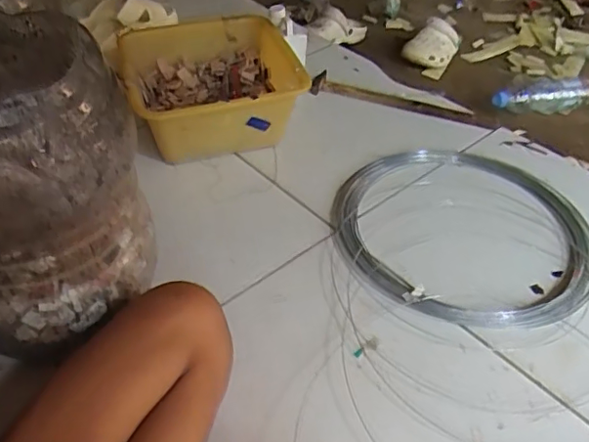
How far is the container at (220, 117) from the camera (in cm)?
92.1
